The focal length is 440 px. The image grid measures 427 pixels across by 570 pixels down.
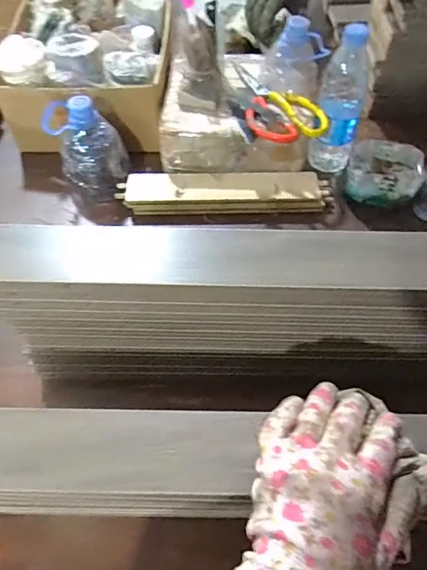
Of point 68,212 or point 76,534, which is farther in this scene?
point 68,212

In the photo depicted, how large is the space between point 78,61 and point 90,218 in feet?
0.72

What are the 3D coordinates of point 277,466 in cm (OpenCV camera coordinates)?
(4.4, 12.5, 30.2)

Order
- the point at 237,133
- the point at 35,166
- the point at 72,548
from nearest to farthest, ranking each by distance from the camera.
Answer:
the point at 72,548, the point at 237,133, the point at 35,166

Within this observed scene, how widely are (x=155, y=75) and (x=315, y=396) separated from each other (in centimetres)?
52.9

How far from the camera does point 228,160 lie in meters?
0.66

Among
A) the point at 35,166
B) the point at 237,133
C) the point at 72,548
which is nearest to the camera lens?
the point at 72,548

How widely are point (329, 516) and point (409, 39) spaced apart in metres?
0.90

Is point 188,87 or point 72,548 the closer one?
point 72,548

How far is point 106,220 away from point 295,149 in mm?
301

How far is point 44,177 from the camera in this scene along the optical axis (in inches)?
27.76

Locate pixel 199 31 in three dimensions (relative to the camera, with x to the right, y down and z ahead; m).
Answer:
(-0.019, -0.356, 0.616)

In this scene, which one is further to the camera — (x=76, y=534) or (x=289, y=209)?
(x=289, y=209)

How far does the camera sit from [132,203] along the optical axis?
0.65m

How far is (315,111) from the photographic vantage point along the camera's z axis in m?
0.64

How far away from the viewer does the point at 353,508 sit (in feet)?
0.88

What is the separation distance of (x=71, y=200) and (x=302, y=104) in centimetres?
37.5

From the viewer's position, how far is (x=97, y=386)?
0.53 metres

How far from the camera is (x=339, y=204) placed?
2.269ft

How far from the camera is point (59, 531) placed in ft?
1.45

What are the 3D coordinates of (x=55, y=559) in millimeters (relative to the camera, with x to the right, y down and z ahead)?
(-156, 270, 431)

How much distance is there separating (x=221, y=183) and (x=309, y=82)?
19.9cm

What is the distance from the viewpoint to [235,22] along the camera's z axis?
2.814ft
